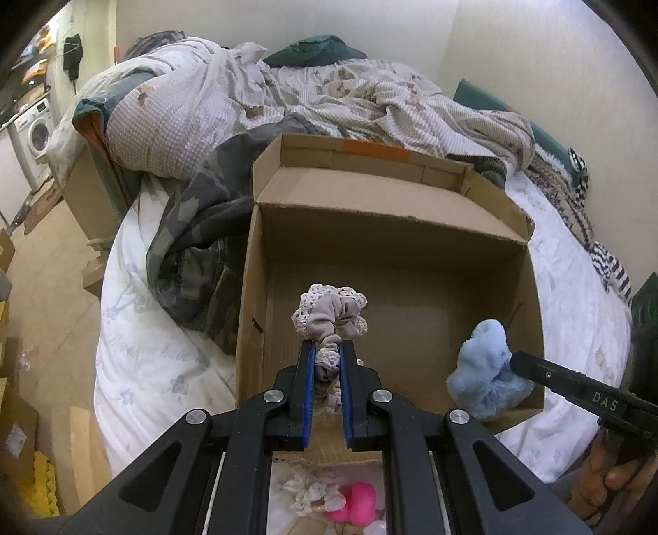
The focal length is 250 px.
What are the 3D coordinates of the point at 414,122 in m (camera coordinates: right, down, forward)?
(0.166, -0.299, 0.391)

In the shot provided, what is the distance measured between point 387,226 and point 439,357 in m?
0.17

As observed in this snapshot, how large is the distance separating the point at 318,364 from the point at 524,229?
0.27 meters

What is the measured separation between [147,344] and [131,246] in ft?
0.53

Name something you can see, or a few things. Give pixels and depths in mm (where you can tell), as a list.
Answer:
- open cardboard box [255, 288]
- blue scrunchie [485, 366]: 149 mm
- floor [45, 255]
- dark camouflage garment [193, 243]: 251 mm
- rumpled quilt [288, 95]: 617 mm

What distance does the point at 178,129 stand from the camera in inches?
11.39

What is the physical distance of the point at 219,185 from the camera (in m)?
0.29

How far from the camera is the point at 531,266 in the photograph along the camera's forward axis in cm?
20.6

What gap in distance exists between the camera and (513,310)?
0.23m

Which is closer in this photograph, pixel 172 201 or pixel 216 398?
pixel 216 398

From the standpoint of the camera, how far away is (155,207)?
34.2 cm

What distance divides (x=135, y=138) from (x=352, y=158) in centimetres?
34.5

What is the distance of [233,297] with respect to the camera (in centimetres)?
24.1

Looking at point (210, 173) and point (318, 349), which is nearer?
point (318, 349)

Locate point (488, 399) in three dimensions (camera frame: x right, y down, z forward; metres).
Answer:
(0.127, 0.093, 0.153)

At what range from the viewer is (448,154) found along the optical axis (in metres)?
0.35

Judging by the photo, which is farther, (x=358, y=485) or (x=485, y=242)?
(x=485, y=242)

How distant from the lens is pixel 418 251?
24.8 cm
